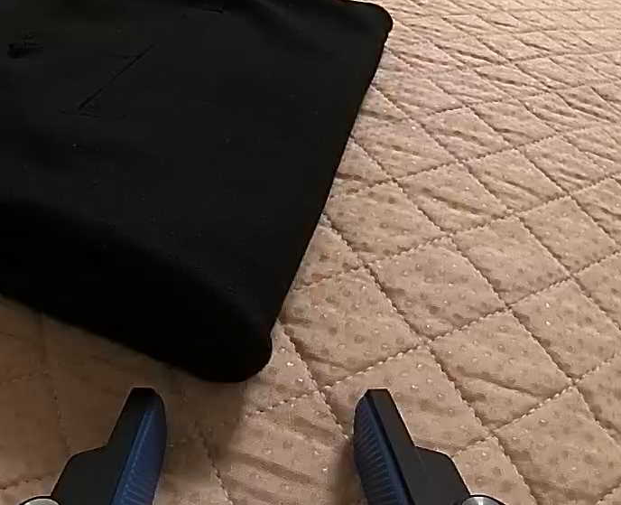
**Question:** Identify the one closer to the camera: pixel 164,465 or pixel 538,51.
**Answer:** pixel 164,465

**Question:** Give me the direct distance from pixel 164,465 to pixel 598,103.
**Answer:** about 10.1 in

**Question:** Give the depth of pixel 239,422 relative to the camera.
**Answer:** about 4.9 in

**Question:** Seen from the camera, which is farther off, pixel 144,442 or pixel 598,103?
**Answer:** pixel 598,103

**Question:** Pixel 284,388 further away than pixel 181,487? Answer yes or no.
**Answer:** yes

